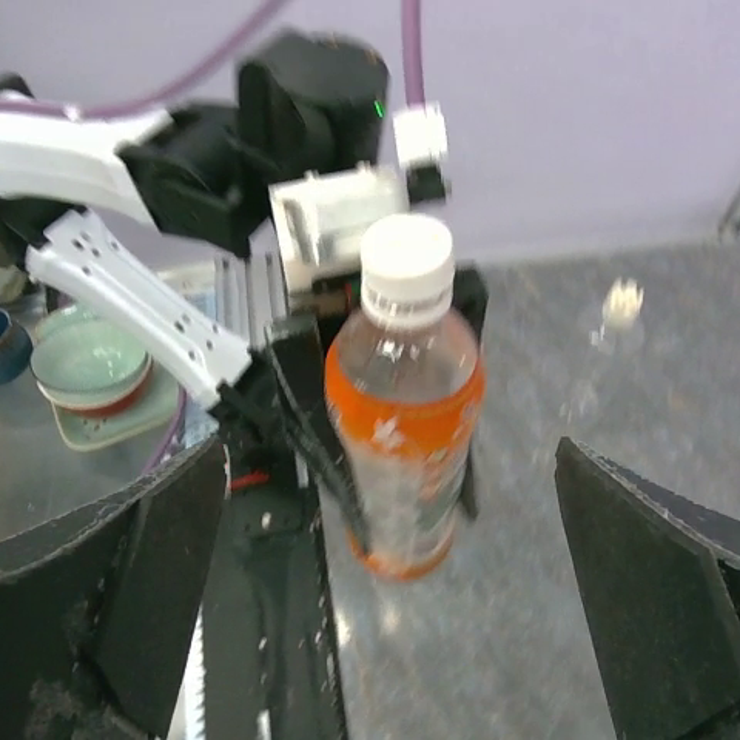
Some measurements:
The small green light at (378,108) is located 19 cm from the end effector's fingertips.
